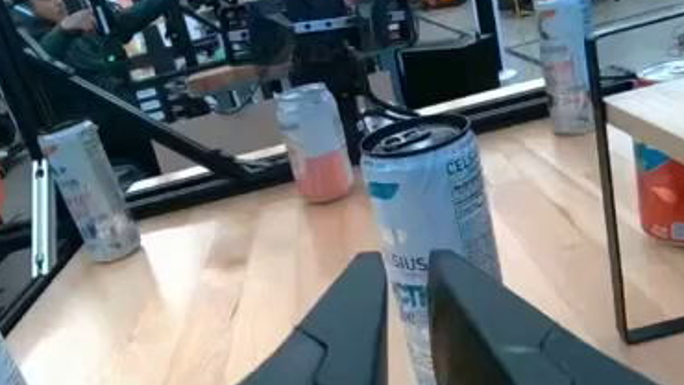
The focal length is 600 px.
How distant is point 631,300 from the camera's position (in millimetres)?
376

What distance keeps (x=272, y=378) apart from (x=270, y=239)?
0.552 metres

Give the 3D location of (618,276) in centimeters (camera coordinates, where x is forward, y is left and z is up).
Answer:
(33.2, -15.4, -4.7)

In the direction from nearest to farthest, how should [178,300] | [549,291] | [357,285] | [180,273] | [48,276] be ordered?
1. [357,285]
2. [549,291]
3. [178,300]
4. [180,273]
5. [48,276]

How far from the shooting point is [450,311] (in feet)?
0.281

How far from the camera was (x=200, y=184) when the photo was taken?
796mm

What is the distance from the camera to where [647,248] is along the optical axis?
1.396 ft

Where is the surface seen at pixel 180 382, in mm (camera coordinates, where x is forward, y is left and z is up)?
(418, 112, -131)

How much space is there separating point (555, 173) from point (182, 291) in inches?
14.69

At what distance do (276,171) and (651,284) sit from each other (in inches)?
18.99

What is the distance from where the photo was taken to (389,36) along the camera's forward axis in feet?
1.930

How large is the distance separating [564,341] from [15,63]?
30.19 inches

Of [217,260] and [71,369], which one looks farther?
[217,260]

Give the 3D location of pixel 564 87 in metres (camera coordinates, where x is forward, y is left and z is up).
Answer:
(0.653, -0.244, 0.114)

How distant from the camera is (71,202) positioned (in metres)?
0.638

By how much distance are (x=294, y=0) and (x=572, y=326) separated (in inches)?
15.33

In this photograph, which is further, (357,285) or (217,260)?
(217,260)

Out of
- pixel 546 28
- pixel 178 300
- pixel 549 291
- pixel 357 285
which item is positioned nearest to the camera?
pixel 357 285

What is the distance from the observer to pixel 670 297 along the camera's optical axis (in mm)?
370

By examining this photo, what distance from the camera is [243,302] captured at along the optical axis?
0.504m

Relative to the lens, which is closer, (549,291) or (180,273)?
(549,291)

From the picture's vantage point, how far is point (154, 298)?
1.806ft

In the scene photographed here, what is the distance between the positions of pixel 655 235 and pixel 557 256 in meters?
0.069
